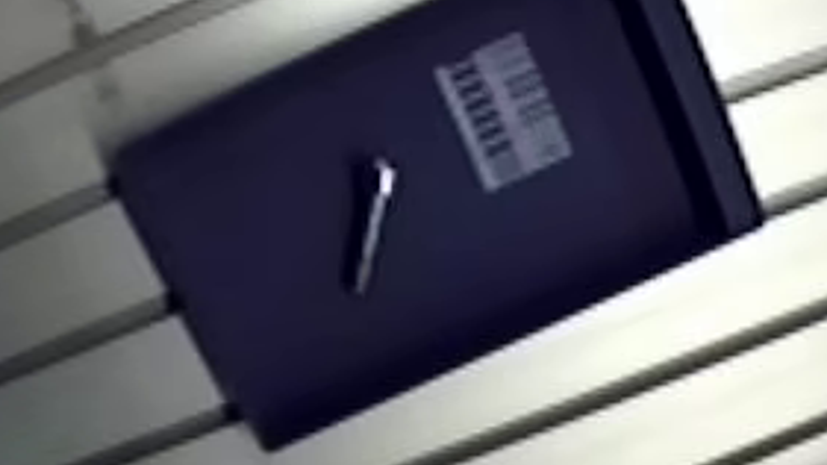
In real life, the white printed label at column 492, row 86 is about 51 millimetres long.
